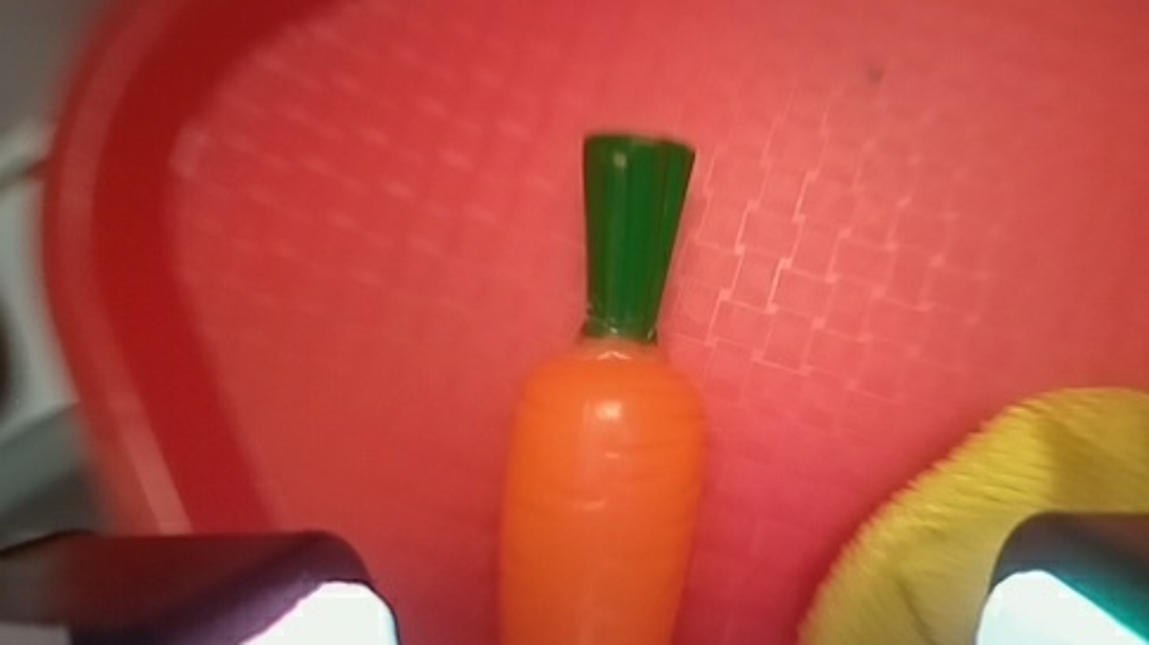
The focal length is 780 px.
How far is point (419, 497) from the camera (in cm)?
13.2
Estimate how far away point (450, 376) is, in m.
0.13
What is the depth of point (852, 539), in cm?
12.9
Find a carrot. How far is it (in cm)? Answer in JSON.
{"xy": [608, 438], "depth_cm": 10.6}
